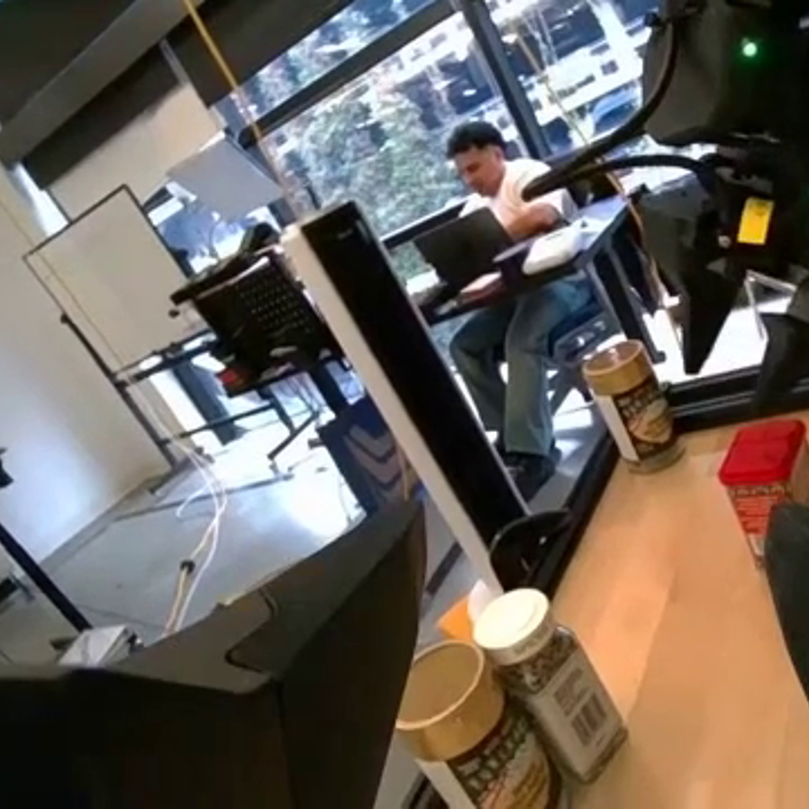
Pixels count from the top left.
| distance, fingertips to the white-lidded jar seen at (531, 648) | 29.2 centimeters |
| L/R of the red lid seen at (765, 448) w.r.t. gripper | right |
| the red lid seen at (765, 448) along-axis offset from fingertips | 33.3 centimeters |
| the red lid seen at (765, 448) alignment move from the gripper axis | right 15.2 centimeters; down 12.5 centimeters |
